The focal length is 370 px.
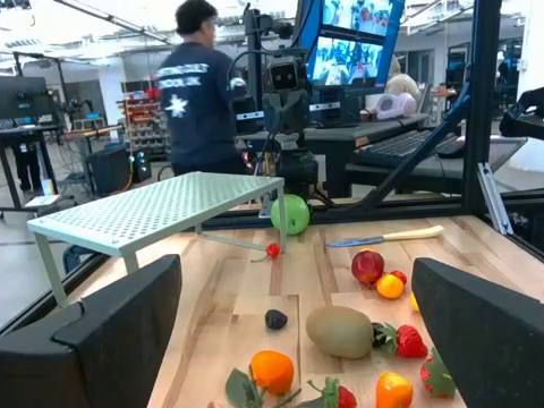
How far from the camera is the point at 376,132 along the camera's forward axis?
1.024 meters

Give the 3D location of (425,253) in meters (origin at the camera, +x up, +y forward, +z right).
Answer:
(-0.079, 0.591, 0.246)

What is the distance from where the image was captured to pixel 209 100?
56.91 inches

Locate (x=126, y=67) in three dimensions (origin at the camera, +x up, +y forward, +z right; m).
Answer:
(1.703, 4.533, -1.819)

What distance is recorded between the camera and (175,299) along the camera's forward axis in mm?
101

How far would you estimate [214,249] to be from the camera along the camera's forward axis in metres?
0.660

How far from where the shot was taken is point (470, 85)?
70.3 cm

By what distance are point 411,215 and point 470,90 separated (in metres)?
0.264

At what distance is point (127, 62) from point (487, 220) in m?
4.751

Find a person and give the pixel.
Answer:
(196, 96)

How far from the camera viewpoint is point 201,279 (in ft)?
1.859

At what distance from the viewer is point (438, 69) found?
4.045 m

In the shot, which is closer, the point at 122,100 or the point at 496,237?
the point at 496,237

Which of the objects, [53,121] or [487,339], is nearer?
[487,339]

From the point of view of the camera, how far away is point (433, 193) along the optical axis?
85.4 centimetres

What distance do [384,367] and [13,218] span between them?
384.1 centimetres

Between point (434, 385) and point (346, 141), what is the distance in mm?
775

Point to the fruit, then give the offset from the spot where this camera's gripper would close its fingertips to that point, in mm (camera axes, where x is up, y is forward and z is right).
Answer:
(339, 332), offset (-114, 274, 62)

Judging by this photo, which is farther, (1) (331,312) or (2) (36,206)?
(2) (36,206)
